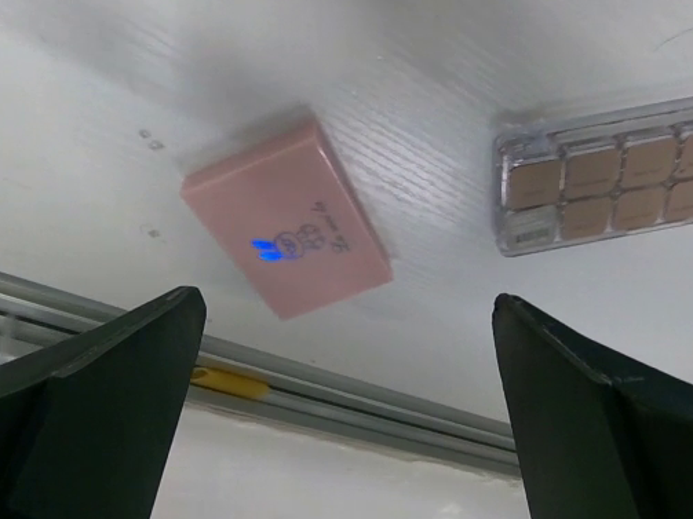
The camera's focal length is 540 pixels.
Work out how far the pink case at (287, 231) is from the camera's viewpoint.
Answer:
19.9 centimeters.
How far is pixel (429, 21) away from the pink case at (287, 231)?
Answer:
8.7 centimeters.
does pixel (350, 234) sit closer to the lens than pixel (409, 398) does
Return a boolean.
Answer:
True
Which one's nearer, pixel (613, 309) or pixel (416, 41)?
Answer:
Pixel (416, 41).
